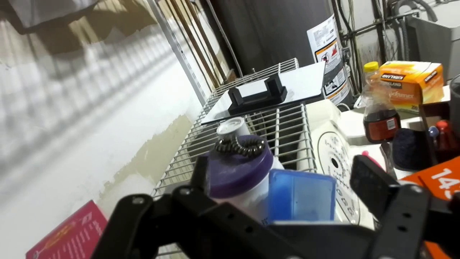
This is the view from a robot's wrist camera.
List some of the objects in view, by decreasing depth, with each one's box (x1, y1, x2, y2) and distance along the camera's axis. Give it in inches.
1. gray water heater: [211, 0, 352, 105]; 44.8 in
2. orange Kirkland box: [380, 61, 444, 113]; 31.6 in
3. plastic bottle yellow cap: [364, 62, 379, 73]; 28.6 in
4. orange Kirkland box: [402, 157, 460, 259]; 11.2 in
5. white tub purple lid: [207, 135, 273, 199]; 10.5 in
6. blue plastic container: [268, 169, 336, 223]; 9.9 in
7. red card: [26, 200, 107, 259]; 8.3 in

